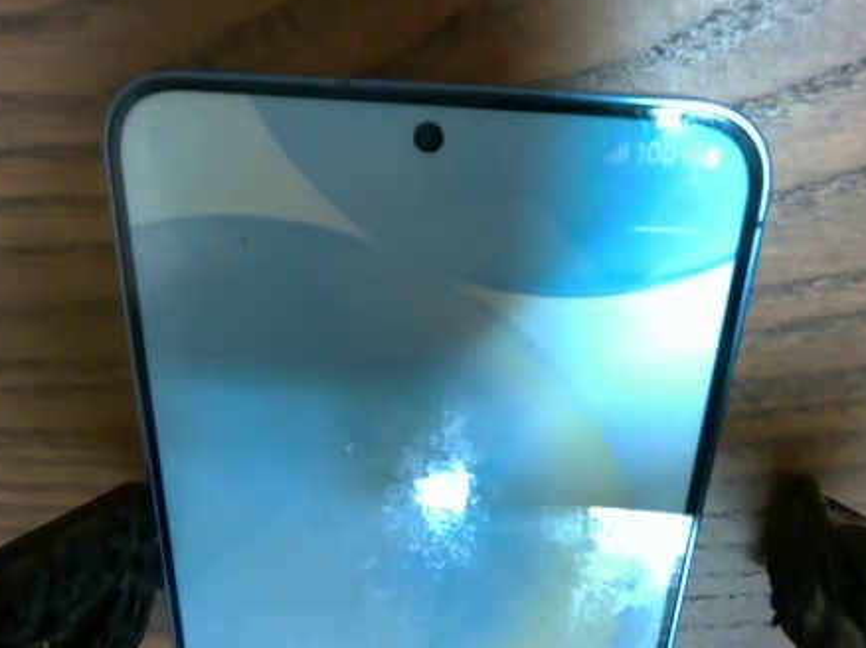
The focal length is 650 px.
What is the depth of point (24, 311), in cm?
9.0
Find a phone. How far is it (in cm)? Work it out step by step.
Location: (439, 263)
Endpoints: (133, 360), (732, 360)
Apparent size = 732 - 133 = 599 px
Physical size ≈ 7.9 cm
Depth = focal length · physical size / apparent size = 650 · 7.9 / 599 = 8.6 cm
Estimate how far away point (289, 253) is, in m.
0.079
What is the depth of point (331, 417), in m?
0.086
